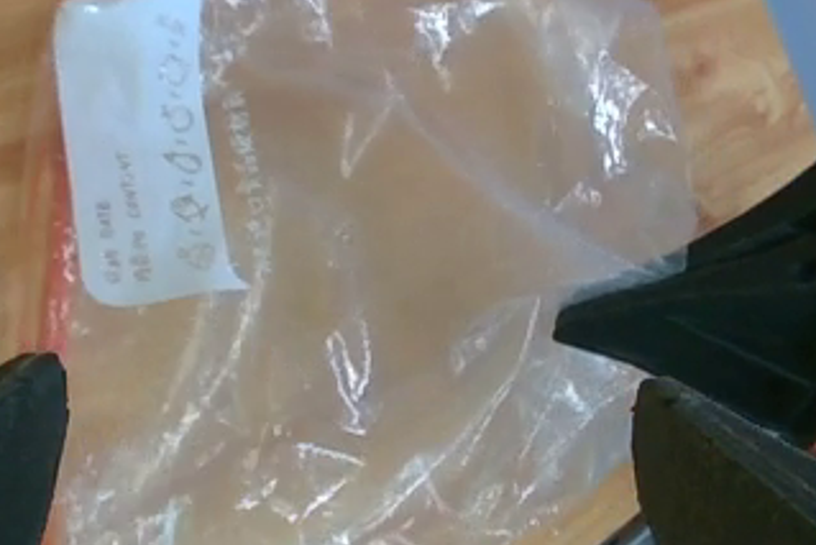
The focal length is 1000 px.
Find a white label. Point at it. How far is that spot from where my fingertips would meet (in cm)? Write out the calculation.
Where the fingertips would meet: at (343, 392), depth ≈ 14.9 cm
White label: at (147, 218), depth ≈ 35.8 cm
Ahead = object depth - fingertip depth = 35.8 - 14.9 = 20.9 cm
Right of the fingertips ≈ -7.1 cm
Down from the fingertips ≈ -3.6 cm
Total distance = √(ahead² + right² + down²) = √(20.9² + (-7.1)² + (-3.6)²) = 22.4 cm
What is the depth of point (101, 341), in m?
0.362
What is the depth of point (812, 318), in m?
0.295
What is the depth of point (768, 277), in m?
0.294
